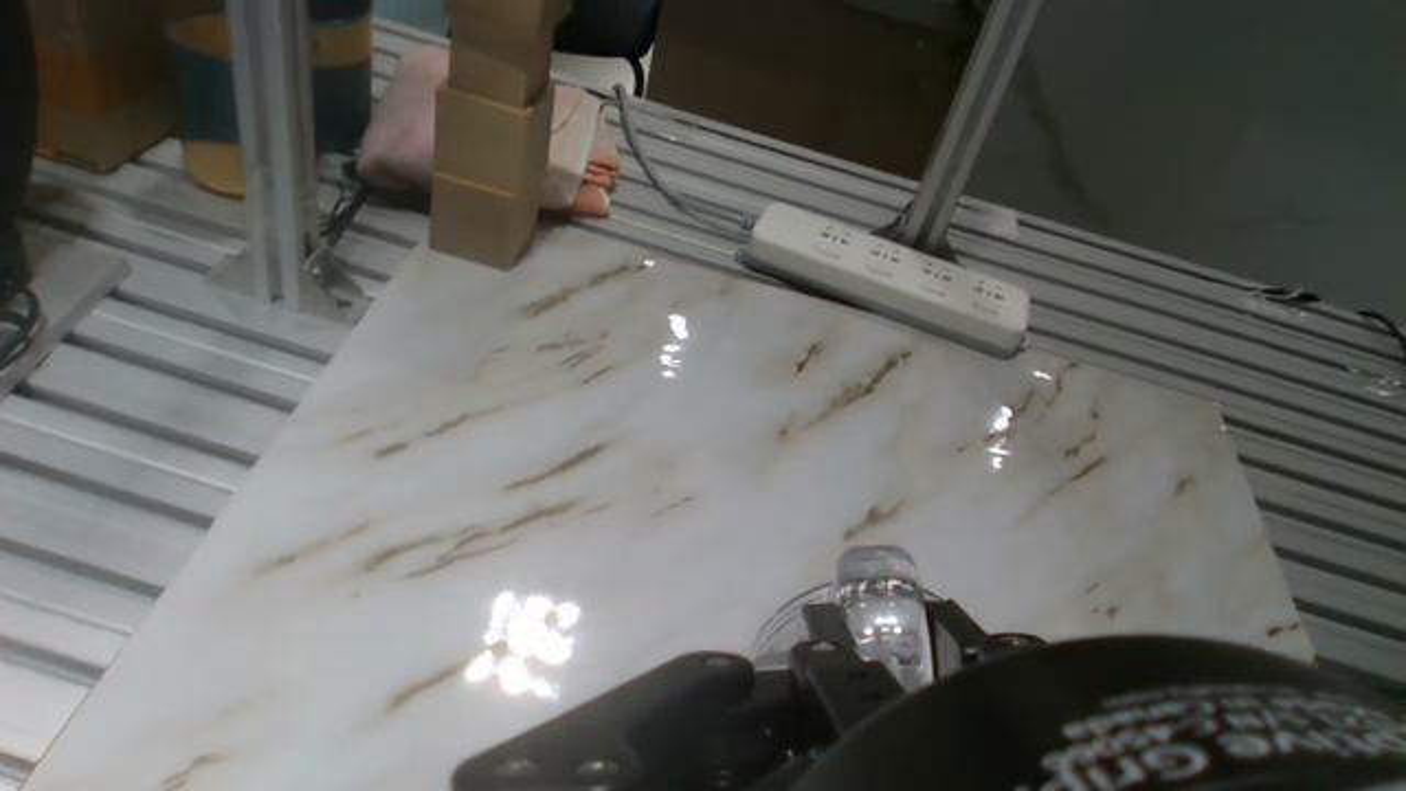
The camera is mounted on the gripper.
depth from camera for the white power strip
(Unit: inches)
30.0
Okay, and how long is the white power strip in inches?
8.6
